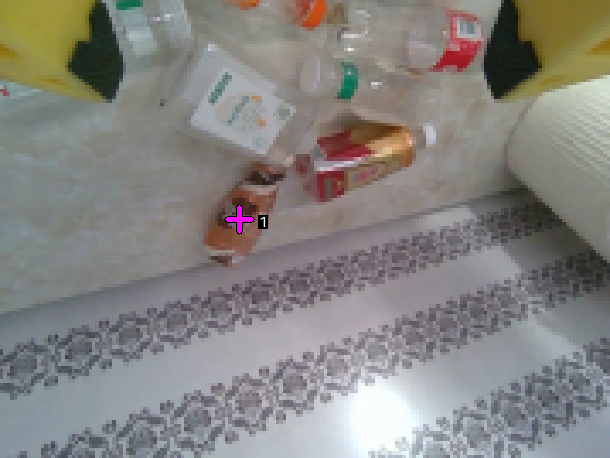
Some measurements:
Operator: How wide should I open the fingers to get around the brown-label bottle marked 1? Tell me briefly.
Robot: Roughly 0.057 m.
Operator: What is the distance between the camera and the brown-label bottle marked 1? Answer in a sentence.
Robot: It's 0.447 m away.
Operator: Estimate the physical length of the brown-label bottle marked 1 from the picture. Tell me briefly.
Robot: Around 0.129 m long.
